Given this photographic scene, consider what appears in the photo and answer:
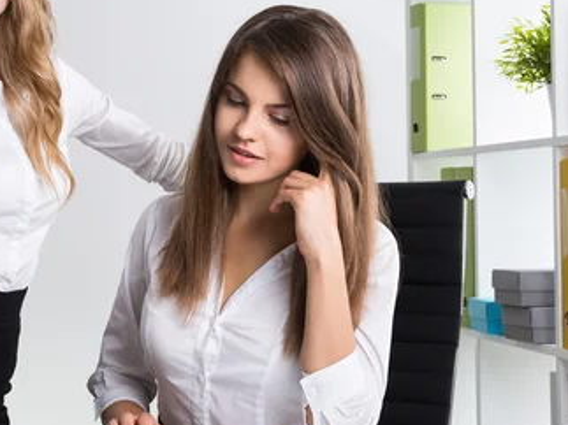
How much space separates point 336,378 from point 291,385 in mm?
120

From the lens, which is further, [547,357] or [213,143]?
[547,357]

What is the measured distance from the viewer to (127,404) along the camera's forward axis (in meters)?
1.91

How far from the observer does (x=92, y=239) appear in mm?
3912

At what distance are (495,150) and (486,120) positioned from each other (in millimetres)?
197

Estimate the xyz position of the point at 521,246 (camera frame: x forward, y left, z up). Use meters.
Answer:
(3.28, -0.62, -0.09)

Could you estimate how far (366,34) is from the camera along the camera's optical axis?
13.7 feet

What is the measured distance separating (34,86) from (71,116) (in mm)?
145

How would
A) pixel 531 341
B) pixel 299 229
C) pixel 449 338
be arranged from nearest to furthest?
pixel 299 229, pixel 449 338, pixel 531 341

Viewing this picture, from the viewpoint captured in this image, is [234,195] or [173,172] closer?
[234,195]

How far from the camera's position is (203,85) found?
4.01 m

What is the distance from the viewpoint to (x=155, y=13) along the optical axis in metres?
3.96

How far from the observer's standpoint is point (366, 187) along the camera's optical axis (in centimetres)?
188

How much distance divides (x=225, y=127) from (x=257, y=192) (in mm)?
143

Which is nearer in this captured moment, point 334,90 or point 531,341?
point 334,90

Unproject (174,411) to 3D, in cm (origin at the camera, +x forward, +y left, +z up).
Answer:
(192, 17, -31)

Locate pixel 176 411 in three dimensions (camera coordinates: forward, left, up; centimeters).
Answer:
(191, 17, -31)

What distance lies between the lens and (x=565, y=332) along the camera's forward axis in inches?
111

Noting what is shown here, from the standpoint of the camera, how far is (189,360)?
73.0 inches

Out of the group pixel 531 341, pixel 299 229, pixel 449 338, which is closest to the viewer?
pixel 299 229

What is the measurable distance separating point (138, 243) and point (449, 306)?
0.56m

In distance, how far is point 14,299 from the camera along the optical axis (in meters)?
2.10

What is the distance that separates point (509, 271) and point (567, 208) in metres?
0.25
